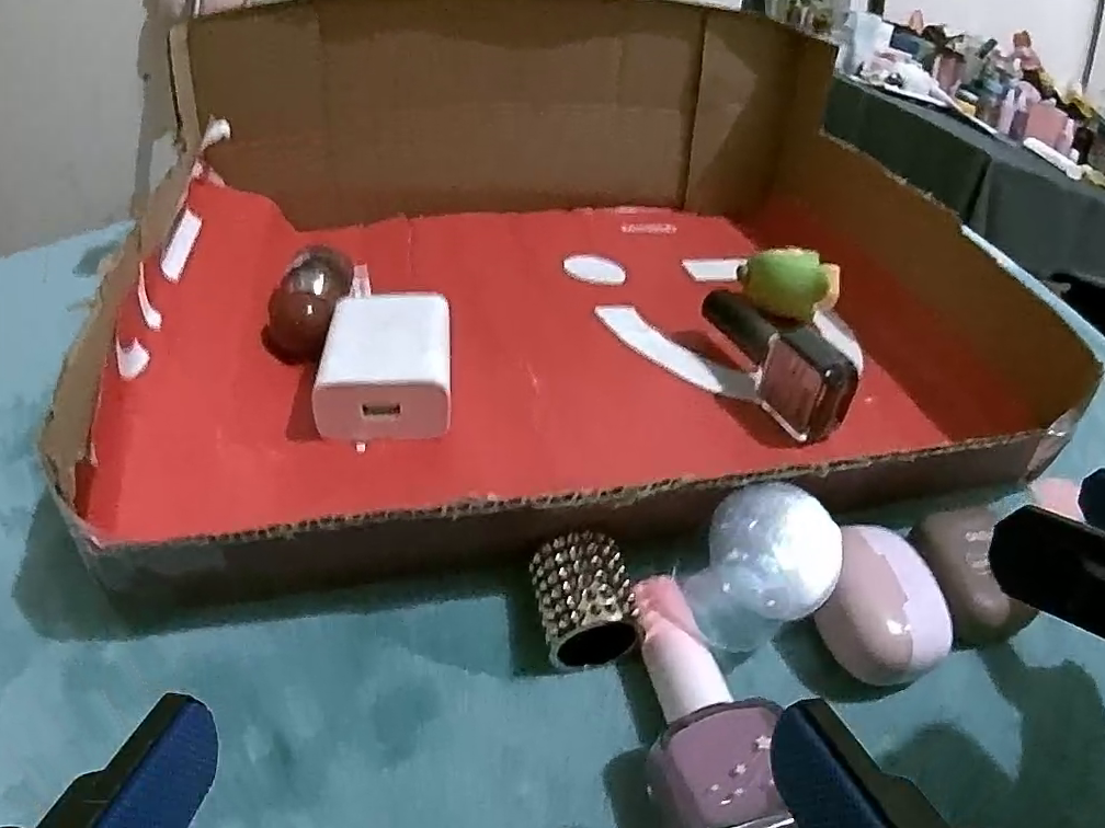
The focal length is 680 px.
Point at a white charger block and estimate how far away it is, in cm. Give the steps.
Location: (383, 382)
Opposite edges: (318, 366), (450, 366)
Apparent span = 450 - 318 = 132 px
True span: about 4.4 cm
Depth = focal length * true span / apparent span = 680 * 4.4 / 132 = 22.7 cm
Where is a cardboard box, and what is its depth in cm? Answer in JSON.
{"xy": [376, 105], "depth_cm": 31.1}
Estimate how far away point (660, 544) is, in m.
0.198
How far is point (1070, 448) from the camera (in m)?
0.256
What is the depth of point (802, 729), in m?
0.097
